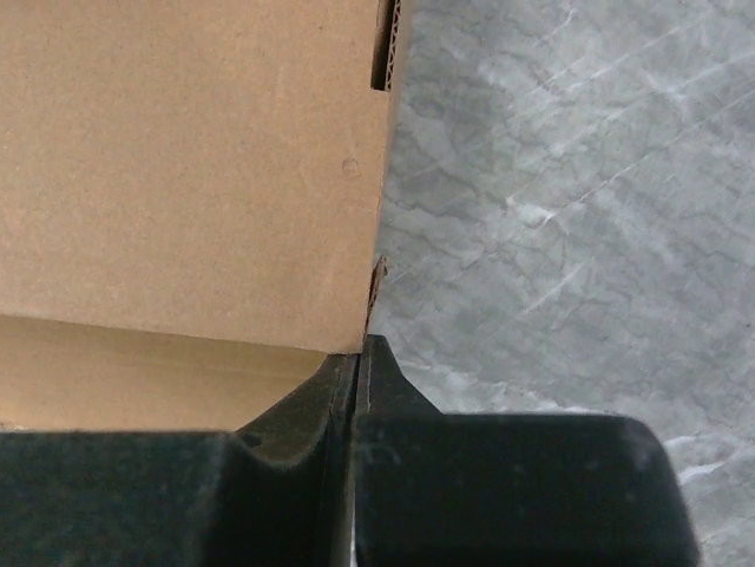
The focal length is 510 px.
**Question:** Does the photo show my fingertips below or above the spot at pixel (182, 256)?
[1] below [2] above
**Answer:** 1

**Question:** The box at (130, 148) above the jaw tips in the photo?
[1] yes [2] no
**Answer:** 1

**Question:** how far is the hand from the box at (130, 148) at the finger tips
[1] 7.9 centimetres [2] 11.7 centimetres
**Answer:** 1

